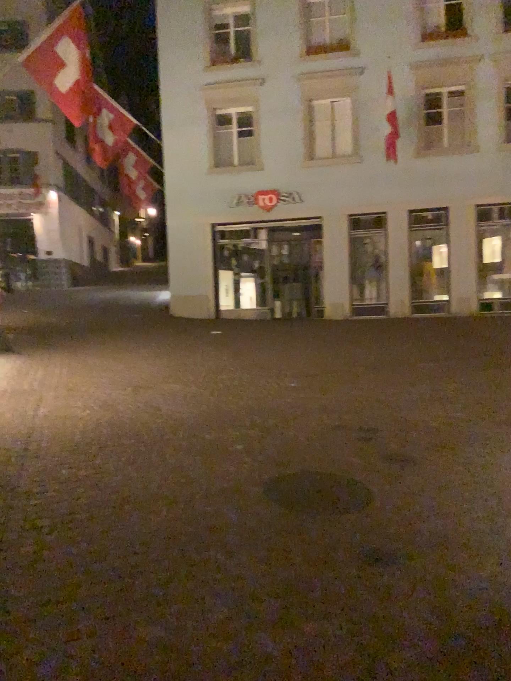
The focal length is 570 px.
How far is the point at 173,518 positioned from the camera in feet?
10.9

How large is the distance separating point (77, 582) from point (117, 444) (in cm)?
202

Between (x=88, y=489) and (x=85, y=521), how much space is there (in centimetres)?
47

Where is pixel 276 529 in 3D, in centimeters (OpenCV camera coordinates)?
(13, 111, 321)

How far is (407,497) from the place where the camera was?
142 inches

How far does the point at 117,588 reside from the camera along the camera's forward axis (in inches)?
104

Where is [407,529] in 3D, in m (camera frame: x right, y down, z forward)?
(0.86, 1.11, 3.20)

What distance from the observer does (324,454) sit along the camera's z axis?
14.4 ft

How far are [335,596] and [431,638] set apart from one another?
453 millimetres

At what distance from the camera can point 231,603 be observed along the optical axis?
2506mm

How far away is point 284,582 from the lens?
105 inches

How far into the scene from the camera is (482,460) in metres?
4.22

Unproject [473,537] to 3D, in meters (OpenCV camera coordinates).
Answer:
(1.21, 1.13, 3.12)

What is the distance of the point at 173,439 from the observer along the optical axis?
4.80 meters

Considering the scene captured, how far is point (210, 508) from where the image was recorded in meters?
3.48
